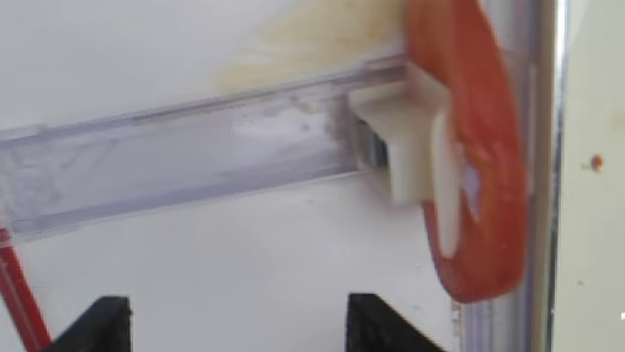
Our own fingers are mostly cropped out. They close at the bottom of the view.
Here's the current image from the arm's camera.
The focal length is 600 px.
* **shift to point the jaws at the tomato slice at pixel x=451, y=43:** 2 in to the right, 2 in up
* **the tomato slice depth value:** 6 in
